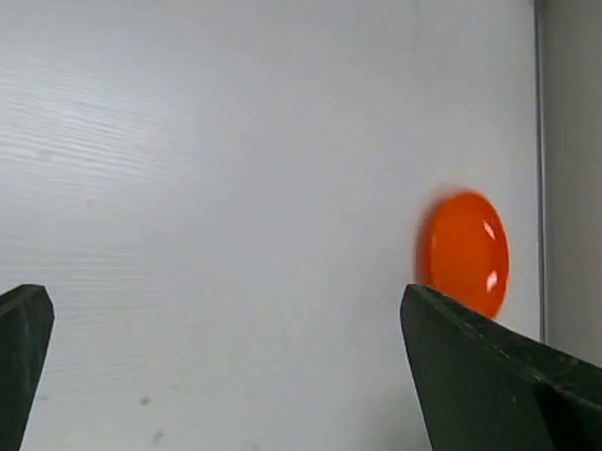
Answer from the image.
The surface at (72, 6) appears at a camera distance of 36.8 centimetres.
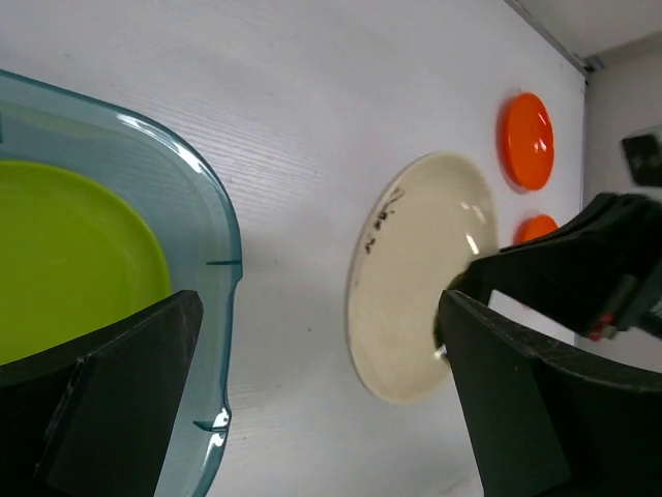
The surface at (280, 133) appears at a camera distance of 35.8 centimetres.
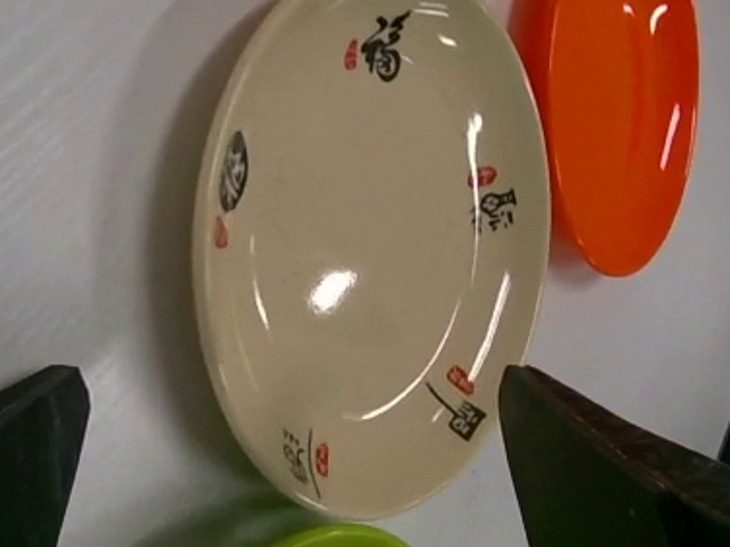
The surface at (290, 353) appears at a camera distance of 19.4 centimetres.
